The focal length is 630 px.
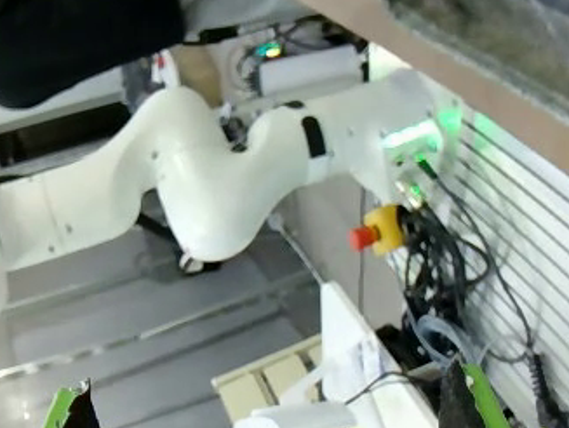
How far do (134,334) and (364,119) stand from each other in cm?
311.2

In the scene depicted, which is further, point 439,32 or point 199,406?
point 199,406

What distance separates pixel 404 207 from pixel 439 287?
0.134m

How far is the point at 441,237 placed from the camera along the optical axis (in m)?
0.913

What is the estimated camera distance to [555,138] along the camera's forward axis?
1.541 feet

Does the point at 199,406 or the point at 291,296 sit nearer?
the point at 199,406

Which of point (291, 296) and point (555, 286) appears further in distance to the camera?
point (291, 296)

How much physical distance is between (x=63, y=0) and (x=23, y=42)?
0.155 m

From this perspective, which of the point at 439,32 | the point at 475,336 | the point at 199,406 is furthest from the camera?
the point at 199,406

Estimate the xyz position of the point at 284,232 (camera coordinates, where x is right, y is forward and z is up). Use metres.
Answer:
(0.001, 4.443, -0.127)

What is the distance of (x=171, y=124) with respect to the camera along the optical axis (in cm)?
80.8

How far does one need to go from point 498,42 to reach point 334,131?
0.398 metres

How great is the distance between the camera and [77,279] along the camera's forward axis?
3.996 metres

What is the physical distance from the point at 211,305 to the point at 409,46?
133.71 inches

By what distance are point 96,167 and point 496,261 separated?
54.2cm

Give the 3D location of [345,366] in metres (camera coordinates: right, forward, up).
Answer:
(0.117, 1.186, -0.288)

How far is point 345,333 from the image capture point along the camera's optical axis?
1.169 meters

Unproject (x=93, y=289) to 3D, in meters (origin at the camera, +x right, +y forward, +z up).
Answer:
(-1.221, 3.935, -0.484)

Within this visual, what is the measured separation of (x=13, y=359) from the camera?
346.7cm

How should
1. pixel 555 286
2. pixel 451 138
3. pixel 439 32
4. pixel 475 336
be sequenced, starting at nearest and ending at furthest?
1. pixel 439 32
2. pixel 555 286
3. pixel 451 138
4. pixel 475 336

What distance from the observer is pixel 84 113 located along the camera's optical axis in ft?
16.543

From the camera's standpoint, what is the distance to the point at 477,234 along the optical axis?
0.845m

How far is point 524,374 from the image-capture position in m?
0.825
